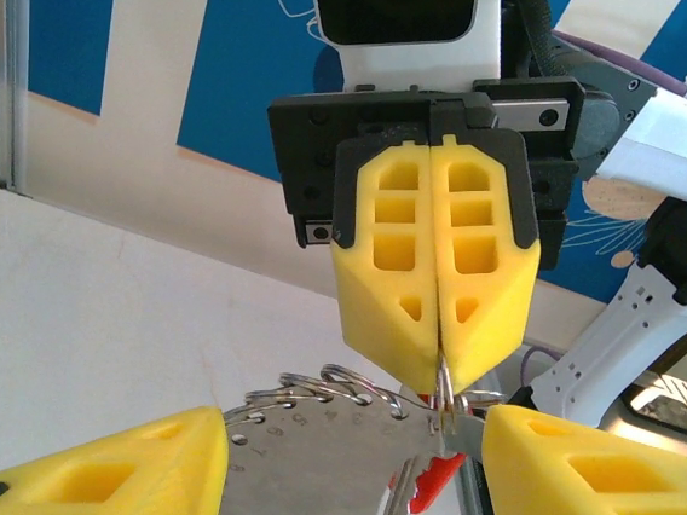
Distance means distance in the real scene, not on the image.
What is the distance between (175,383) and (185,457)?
50.2 cm

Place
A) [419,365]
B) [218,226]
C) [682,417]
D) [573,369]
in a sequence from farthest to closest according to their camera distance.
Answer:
[682,417]
[218,226]
[573,369]
[419,365]

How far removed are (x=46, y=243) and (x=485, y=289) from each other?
667 millimetres

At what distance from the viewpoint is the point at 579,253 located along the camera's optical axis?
30.72 inches

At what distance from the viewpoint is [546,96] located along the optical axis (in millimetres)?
155

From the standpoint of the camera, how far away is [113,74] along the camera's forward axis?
2.111ft

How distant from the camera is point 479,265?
119 mm

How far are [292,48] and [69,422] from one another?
0.50 m

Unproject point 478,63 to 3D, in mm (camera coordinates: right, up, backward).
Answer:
(45, 65, -156)

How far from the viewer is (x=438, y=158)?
13.0cm

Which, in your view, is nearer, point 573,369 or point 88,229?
point 573,369

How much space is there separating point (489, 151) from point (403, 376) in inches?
2.56

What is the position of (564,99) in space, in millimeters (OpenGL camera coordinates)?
(73, 52, -154)

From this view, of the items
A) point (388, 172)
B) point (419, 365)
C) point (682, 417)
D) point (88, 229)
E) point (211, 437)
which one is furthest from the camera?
point (682, 417)

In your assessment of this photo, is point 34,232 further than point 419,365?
Yes

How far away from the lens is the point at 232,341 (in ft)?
2.01

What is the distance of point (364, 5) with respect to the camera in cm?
12.6

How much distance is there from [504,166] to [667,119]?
0.20 metres

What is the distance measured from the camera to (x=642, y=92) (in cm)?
24.0

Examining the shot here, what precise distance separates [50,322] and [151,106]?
0.32 meters

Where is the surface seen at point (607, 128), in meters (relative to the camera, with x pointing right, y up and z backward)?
(0.132, 0.064, -0.234)

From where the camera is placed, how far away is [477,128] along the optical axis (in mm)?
136

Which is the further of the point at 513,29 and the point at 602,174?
the point at 602,174
